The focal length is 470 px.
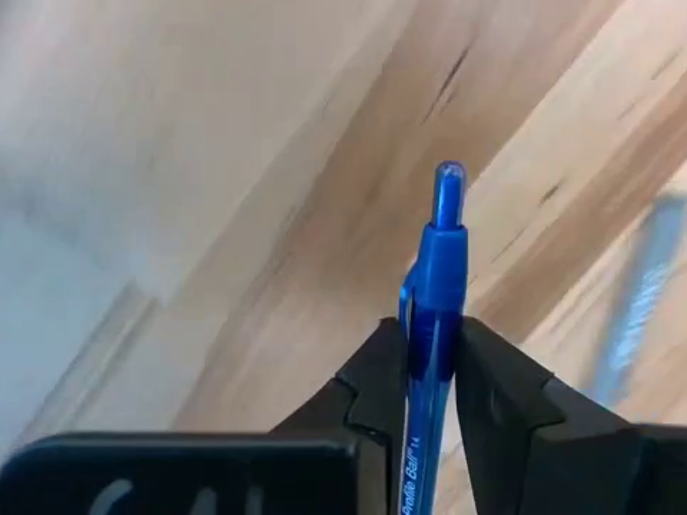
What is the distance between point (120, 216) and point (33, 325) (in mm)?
39

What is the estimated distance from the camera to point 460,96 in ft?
0.376

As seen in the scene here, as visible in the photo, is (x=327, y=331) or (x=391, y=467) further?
(x=327, y=331)

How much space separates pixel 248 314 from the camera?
13.0 centimetres

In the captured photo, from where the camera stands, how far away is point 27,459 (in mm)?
37

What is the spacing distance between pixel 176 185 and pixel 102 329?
45mm

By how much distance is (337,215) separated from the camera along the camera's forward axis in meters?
0.123

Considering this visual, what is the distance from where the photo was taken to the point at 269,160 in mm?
119

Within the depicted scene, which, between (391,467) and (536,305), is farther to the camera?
(536,305)

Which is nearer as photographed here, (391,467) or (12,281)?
(391,467)

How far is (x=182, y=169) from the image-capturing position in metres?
0.120

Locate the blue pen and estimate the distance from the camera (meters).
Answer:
(430, 306), 0.096 meters

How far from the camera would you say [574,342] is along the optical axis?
0.436 feet

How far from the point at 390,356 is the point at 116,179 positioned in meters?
0.083

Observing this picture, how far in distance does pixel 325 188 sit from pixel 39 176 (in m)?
0.069

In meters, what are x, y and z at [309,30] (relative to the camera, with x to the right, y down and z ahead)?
(-0.008, -0.054, 0.111)

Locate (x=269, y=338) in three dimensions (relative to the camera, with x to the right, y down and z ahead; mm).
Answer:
(-20, 23, 132)

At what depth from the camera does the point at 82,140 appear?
11.8 centimetres
